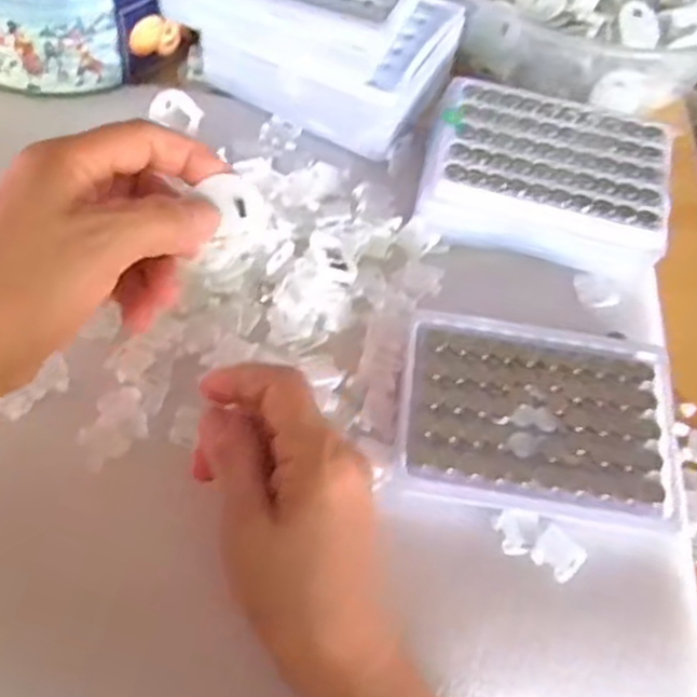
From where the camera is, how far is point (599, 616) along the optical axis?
37.1cm

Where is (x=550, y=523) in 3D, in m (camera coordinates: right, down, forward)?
(0.093, 0.082, 0.386)

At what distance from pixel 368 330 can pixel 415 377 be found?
0.125 feet

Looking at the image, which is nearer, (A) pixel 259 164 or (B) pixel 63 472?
(B) pixel 63 472

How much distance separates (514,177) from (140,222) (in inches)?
9.17

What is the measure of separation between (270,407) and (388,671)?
109 mm

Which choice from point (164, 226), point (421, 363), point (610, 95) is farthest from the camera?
point (610, 95)

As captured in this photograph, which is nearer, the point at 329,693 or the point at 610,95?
the point at 329,693

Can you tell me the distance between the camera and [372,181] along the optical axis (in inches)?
18.30

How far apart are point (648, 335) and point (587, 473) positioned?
100mm

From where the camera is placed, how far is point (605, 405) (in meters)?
0.402

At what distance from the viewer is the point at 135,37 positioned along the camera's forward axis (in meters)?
0.467

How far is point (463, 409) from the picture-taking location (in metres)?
0.391

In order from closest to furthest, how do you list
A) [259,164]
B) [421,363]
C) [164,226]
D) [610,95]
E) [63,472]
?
[164,226] → [63,472] → [421,363] → [259,164] → [610,95]

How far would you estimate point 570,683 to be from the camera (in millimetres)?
364

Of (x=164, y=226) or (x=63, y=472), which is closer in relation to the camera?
(x=164, y=226)

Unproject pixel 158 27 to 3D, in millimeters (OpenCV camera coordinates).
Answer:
(-118, -199, 474)

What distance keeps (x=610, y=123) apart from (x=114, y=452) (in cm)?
32.8

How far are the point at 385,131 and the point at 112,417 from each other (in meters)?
0.218

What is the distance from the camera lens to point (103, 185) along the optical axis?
0.960ft

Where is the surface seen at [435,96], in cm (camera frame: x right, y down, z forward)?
(5.2, -15.4, 48.6)

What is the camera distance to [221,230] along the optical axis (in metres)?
0.314

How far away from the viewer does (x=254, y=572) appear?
30.3 centimetres
